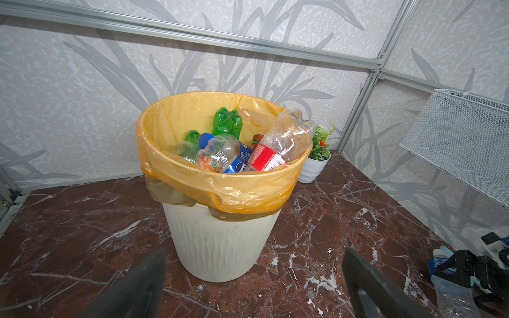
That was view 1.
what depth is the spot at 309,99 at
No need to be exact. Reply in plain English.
The spot at 309,99 has a depth from the camera of 28 inches.
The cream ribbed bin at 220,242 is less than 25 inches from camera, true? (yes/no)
Yes.
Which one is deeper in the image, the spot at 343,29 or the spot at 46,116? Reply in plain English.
For the spot at 46,116 versus the spot at 343,29, the deeper object is the spot at 343,29.
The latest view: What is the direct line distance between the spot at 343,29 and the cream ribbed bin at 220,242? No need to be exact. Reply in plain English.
As the crow flies, the spot at 343,29 to the cream ribbed bin at 220,242 is 28 inches.
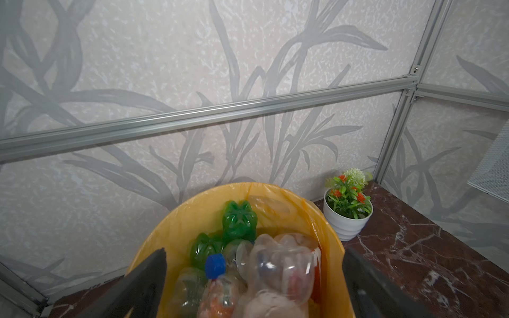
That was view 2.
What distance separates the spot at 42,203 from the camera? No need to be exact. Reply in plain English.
From the viewpoint of this photo, the spot at 42,203 is 15 inches away.
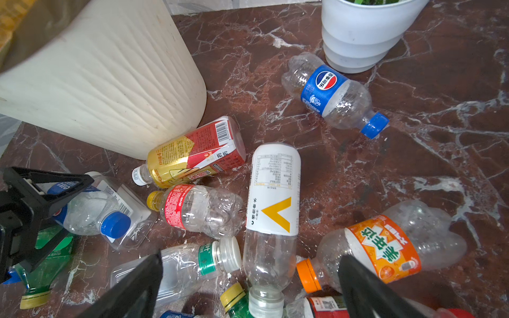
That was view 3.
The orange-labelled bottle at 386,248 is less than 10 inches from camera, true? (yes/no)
Yes.
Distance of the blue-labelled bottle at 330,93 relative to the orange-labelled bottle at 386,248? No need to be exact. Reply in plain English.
The Euclidean distance from the orange-labelled bottle at 386,248 to the blue-labelled bottle at 330,93 measures 7 inches.
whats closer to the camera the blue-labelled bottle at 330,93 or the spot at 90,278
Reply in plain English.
Between the blue-labelled bottle at 330,93 and the spot at 90,278, the one closer to the camera is the blue-labelled bottle at 330,93.
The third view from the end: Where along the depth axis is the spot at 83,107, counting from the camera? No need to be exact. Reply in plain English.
The picture puts the spot at 83,107 at a depth of 18 inches.
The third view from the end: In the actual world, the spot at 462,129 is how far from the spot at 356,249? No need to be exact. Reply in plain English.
The actual distance between the spot at 462,129 and the spot at 356,249 is close to 17 inches.
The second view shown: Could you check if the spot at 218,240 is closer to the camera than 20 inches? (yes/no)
Yes.
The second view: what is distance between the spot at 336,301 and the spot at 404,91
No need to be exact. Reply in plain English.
The distance separating the spot at 336,301 and the spot at 404,91 is roughly 27 inches.
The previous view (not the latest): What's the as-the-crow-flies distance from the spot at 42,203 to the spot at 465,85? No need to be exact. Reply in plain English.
The distance separating the spot at 42,203 and the spot at 465,85 is roughly 43 inches.
